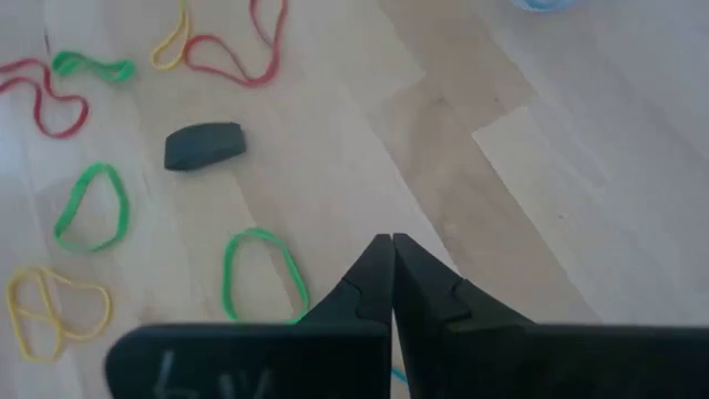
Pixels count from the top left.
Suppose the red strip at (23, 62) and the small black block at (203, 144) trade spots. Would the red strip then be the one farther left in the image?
no

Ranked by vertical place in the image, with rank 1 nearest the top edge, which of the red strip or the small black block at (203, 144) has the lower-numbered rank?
the red strip

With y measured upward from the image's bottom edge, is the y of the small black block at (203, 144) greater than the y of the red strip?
no

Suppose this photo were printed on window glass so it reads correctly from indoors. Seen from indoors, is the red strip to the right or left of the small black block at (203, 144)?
left

